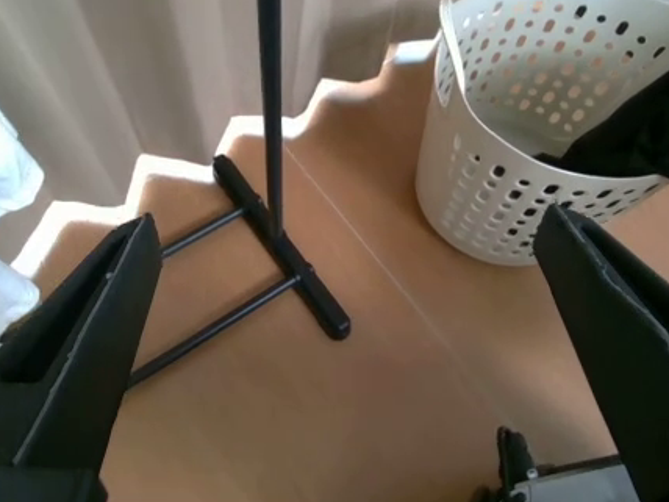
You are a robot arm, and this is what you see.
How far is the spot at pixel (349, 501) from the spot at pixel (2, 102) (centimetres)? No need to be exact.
about 71 centimetres
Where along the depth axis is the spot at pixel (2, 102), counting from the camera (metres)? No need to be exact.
about 0.61 metres
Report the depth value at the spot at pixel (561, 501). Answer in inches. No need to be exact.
about 21 inches
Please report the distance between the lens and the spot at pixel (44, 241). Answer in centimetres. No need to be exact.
about 87 centimetres
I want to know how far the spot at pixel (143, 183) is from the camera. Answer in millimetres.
about 954 millimetres
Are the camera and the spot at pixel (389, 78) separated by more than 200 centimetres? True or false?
false
